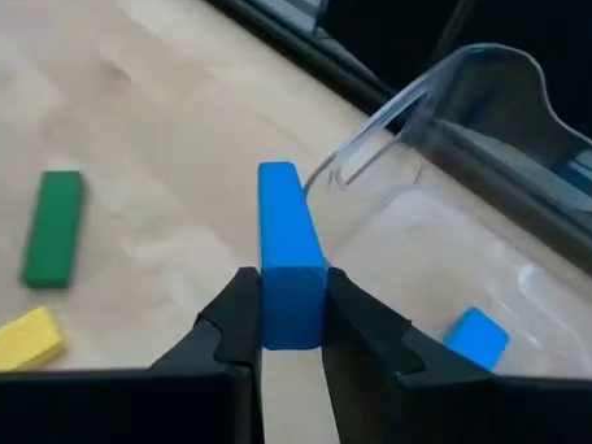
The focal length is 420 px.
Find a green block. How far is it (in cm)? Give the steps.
Location: (57, 214)
Opposite edges: (32, 225), (76, 234)
Apparent span = sqrt((76 - 32)^2 + (234 - 225)^2) = 45 px
Real span ≈ 2.7 cm
Distance = focal length * real span / apparent span = 420 * 2.7 / 45 = 25.2 cm
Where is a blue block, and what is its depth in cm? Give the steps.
Location: (295, 266)
Opposite edges: (261, 256), (322, 254)
Apparent span = sqrt((322 - 261)^2 + (256 - 254)^2) = 61 px
Real span ≈ 1.4 cm
Distance = focal length * real span / apparent span = 420 * 1.4 / 61 = 9.6 cm
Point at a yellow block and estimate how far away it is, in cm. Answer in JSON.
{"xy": [26, 344], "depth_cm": 21.3}
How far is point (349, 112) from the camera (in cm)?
33.2
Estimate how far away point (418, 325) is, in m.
0.248
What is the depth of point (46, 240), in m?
0.243
